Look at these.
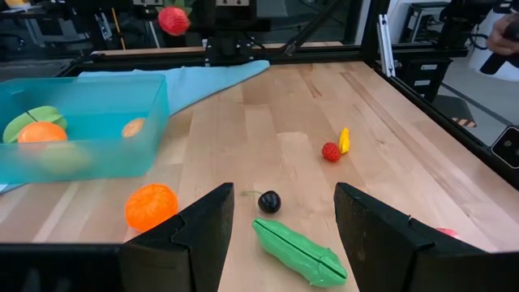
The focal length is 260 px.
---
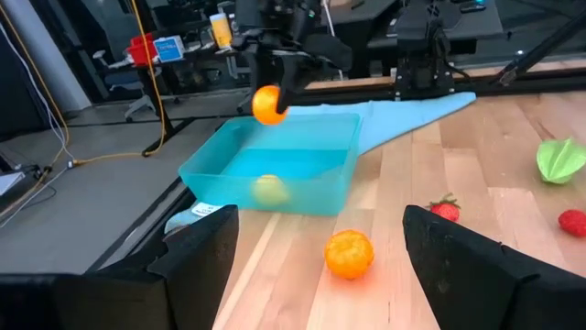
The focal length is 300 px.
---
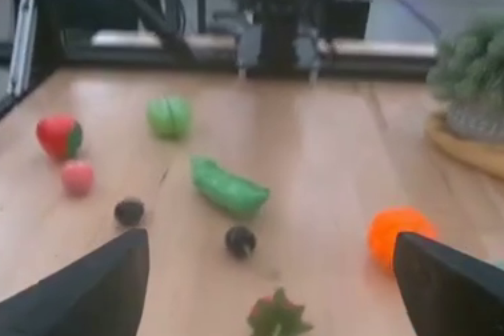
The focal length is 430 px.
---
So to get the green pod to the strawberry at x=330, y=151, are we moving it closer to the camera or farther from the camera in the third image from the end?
farther
